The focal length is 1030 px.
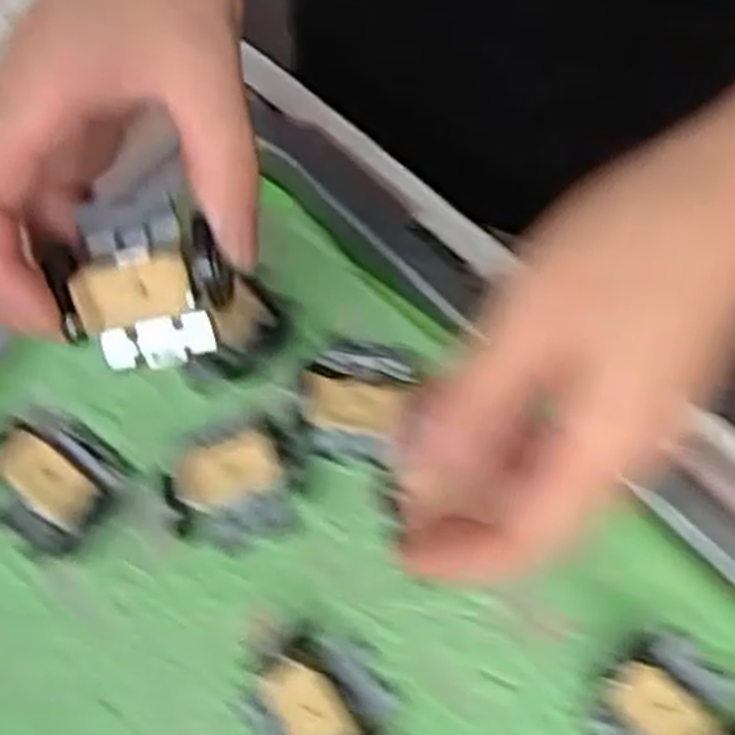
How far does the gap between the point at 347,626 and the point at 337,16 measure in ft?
0.851

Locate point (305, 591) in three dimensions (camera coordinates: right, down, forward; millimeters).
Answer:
(-21, 78, 351)

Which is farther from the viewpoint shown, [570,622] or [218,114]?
[570,622]

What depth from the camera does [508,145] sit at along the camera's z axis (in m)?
0.474

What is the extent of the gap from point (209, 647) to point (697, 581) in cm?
16.9

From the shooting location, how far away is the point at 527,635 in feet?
1.125

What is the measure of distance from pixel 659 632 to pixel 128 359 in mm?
194

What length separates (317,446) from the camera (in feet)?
1.214

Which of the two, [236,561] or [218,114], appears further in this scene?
[236,561]

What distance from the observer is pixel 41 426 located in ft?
1.197

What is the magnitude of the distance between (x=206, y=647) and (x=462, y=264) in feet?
0.567

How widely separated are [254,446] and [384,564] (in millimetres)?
61

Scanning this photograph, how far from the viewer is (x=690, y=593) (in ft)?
1.118

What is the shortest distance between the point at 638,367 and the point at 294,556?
16.0 centimetres

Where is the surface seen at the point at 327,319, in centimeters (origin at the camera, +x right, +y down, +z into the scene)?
(-1.5, -1.7, 39.5)

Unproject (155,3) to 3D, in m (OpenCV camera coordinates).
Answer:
(-0.053, -0.090, 0.278)

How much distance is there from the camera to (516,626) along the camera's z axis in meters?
0.344

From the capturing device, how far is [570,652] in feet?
1.110

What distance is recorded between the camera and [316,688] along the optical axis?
32.2 cm

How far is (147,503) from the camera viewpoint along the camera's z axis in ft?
1.204
